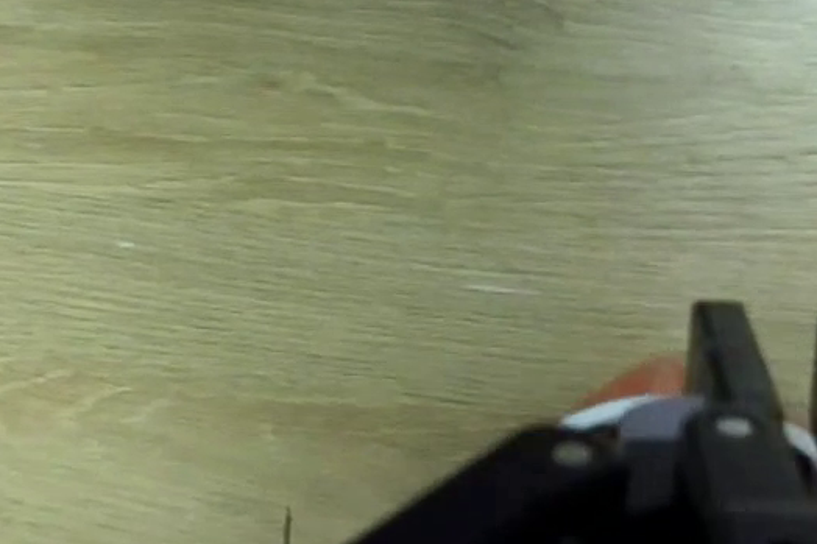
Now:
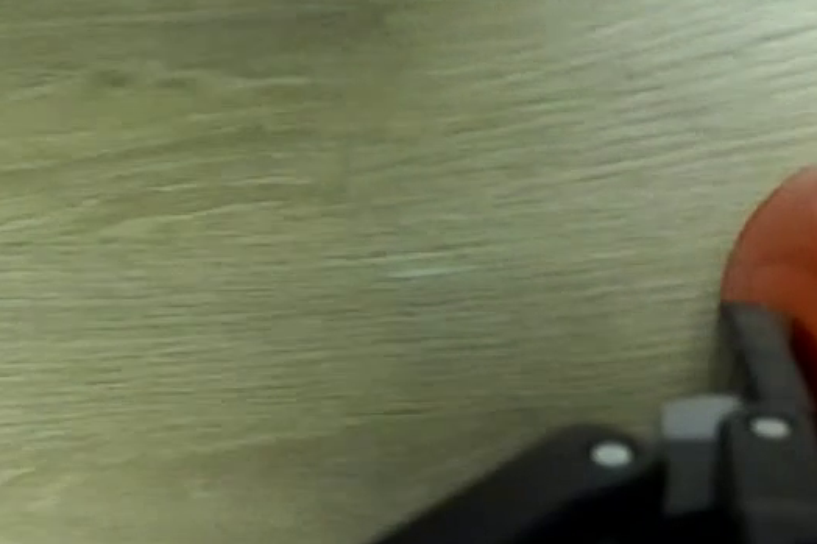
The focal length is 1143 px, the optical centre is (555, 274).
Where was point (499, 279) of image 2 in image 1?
[552, 307]
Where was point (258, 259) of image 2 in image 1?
[356, 251]
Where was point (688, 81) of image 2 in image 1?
[739, 174]
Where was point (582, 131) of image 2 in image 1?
[644, 198]
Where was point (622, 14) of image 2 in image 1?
[696, 110]
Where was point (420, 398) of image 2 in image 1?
[466, 392]
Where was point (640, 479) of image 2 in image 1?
on the gripper
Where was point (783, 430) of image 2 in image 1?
on the gripper
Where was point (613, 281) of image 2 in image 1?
[646, 326]
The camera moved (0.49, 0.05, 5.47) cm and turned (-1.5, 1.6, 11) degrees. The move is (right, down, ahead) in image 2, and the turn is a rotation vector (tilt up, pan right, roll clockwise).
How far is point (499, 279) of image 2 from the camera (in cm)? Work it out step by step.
In image 1: (552, 307)
Lens distortion: small
Corrected for the turn = (552, 307) rotated by (1.5, -1.6, -11) degrees = (524, 280)
Parallax in x = 524 - 499 = 25 px
Pixels from centre = 524 - 555 = -31 px
Depth = (focal length * move right - pixels from centre * move ahead) / parallax = (1143 * 0.49 - (-31) * 5.47) / 25 = (560.07 - (-169.57)) / 25 = 729.64 / 25 = 29.2 cm
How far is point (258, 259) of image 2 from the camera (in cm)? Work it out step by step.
In image 1: (356, 251)
Lens distortion: small
Corrected for the turn = (356, 251) rotated by (1.5, -1.6, -11) degrees = (319, 263)
Parallax in x = 319 - 258 = 61 px
Pixels from centre = 319 - 555 = -236 px
Depth = (focal length * move right - pixels from centre * move ahead) / parallax = (1143 * 0.49 - (-236) * 5.47) / 61 = (560.07 - (-1290.92)) / 61 = 1850.99 / 61 = 30.3 cm
